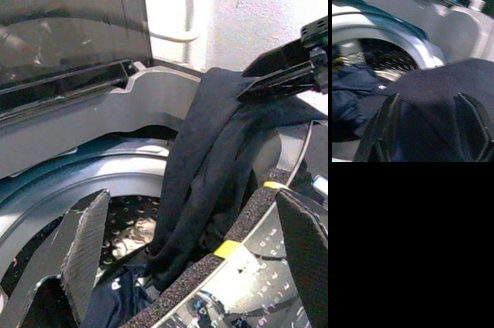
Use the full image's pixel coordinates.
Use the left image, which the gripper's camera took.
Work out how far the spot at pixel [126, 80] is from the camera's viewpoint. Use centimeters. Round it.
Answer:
42 cm
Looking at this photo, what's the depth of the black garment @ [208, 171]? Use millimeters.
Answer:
332 mm
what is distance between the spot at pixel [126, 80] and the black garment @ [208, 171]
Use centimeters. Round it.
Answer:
20 cm
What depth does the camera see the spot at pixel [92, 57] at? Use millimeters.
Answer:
400 mm
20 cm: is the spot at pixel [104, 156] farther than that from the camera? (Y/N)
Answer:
Y
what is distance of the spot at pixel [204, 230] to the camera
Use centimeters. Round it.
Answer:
36 cm
